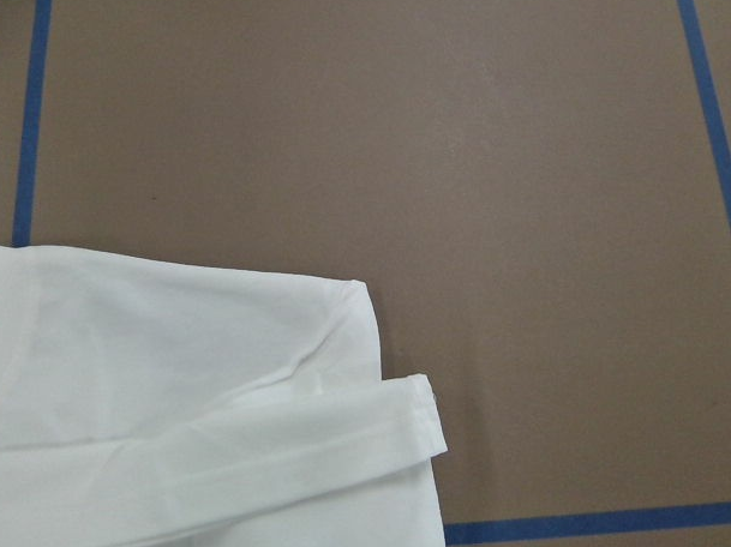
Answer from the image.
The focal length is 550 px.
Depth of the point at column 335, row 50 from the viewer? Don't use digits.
three hundred thirty-seven millimetres
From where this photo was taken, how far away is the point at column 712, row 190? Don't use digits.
three hundred eleven millimetres
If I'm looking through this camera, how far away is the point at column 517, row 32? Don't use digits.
three hundred thirty-eight millimetres
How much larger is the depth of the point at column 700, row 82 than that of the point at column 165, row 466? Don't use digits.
forty-seven millimetres
